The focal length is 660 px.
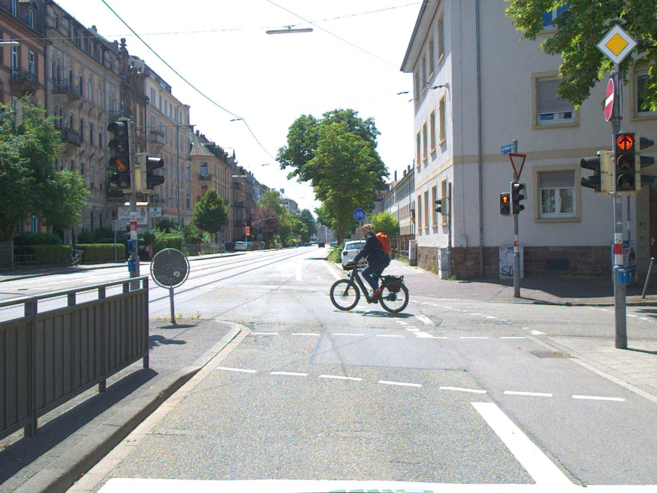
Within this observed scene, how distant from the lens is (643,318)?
12560 mm

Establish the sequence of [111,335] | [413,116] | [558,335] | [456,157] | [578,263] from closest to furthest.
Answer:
[111,335] → [558,335] → [578,263] → [456,157] → [413,116]

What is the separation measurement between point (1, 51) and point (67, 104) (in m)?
53.2

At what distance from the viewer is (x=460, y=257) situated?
23.2m

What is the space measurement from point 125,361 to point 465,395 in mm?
3520

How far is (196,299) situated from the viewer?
17.6 metres

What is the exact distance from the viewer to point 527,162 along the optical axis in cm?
2230

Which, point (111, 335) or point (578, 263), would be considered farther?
point (578, 263)

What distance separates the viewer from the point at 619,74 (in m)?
9.66

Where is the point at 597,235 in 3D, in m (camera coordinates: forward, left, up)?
(21.44, -8.80, 0.35)

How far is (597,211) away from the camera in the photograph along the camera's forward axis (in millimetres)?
21435

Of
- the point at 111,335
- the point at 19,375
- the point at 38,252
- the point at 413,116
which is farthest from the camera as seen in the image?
the point at 38,252

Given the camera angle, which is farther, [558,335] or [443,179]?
[443,179]

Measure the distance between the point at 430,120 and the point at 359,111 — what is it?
1401 inches

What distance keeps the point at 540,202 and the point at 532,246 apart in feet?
4.83

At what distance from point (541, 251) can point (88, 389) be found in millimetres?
18871

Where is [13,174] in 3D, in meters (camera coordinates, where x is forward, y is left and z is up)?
(34.88, 16.36, 3.55)

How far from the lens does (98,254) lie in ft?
150

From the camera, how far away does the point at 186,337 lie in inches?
408

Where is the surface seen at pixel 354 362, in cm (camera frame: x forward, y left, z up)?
(866, -34, -145)

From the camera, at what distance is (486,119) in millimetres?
22776

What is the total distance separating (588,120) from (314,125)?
44137 millimetres

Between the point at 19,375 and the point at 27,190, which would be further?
the point at 27,190
